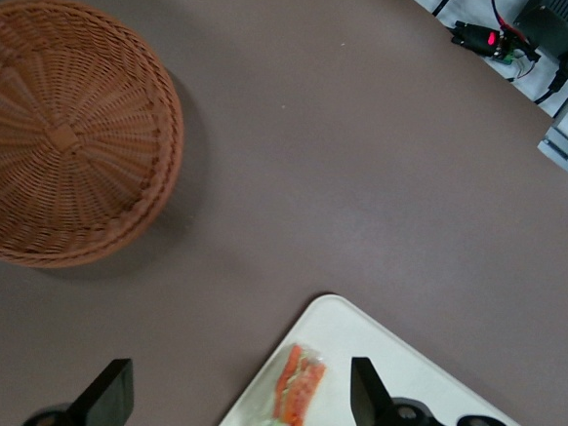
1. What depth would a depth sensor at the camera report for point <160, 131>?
The camera is 17.8 inches from point <160, 131>.
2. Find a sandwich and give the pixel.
<295, 394>
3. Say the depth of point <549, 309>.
Roughly 20.1 inches from the viewpoint.
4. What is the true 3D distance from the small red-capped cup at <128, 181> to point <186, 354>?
I don't see the small red-capped cup anywhere in the frame.
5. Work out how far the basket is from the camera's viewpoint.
Looks like 17.8 inches.
